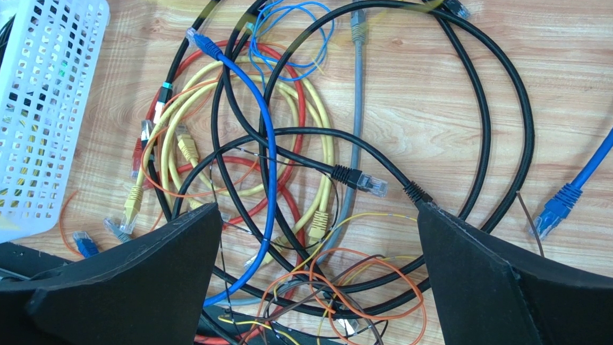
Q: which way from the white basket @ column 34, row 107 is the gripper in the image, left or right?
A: Right
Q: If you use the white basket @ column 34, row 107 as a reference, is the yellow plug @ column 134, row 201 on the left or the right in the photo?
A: Right
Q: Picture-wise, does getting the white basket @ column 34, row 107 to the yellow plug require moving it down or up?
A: Down
